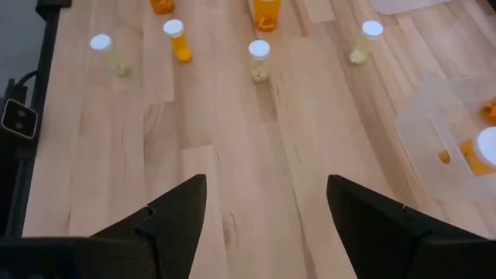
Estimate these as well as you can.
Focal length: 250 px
### From fingertips to the white cap at pixel (x=259, y=47), what's the distance?
A) 7.6 centimeters
B) 13.8 centimeters
C) 24.9 centimeters
D) 45.1 centimeters
C)

### Hey, is the wide orange bottle at pixel (x=267, y=25) within 70 centimeters of your fingertips right now?
A) No
B) Yes
B)

